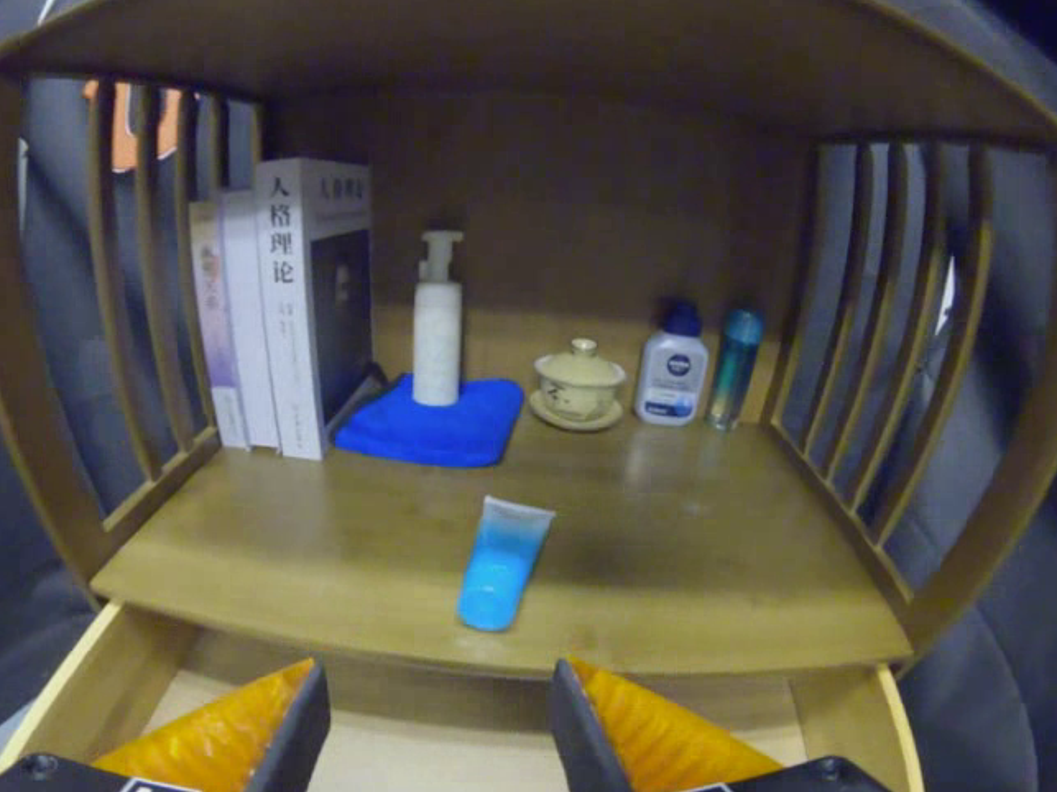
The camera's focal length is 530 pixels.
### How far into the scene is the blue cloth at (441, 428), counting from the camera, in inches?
Depth: 17.4 inches.

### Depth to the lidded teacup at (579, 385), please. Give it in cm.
Roughly 44.0 centimeters from the viewpoint.

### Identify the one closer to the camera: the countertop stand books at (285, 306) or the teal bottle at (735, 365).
The countertop stand books, by the look of it.

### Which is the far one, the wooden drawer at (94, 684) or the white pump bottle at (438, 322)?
It would be the white pump bottle.

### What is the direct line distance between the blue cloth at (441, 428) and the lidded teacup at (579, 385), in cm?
Approximately 12.5 centimeters.

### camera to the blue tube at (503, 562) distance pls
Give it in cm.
Somewhere near 28.0 centimeters.

